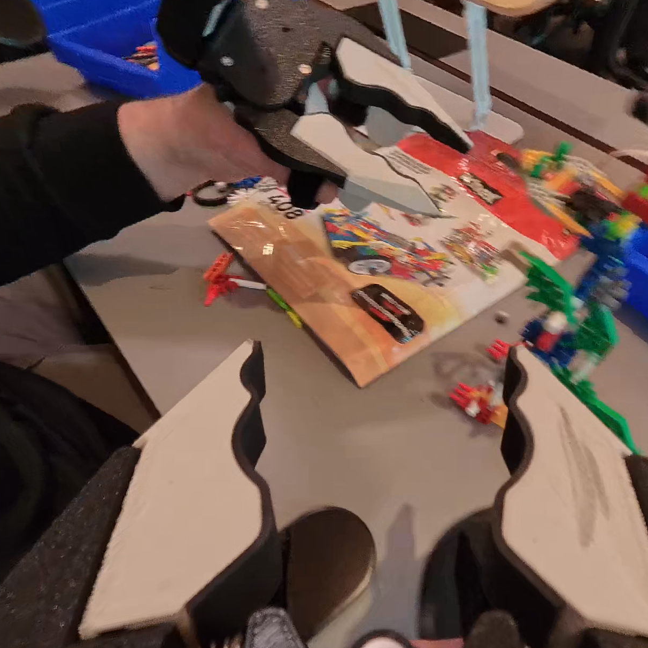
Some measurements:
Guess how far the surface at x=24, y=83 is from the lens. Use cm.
roughly 71.9 centimeters
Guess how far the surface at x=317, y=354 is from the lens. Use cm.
roughly 35.6 centimeters
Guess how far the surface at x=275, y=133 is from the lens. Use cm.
roughly 28.0 centimeters
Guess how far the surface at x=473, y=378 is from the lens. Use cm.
roughly 32.5 centimeters
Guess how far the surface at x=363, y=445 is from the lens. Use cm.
roughly 29.6 centimeters
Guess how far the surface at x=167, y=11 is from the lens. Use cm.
roughly 27.3 centimeters
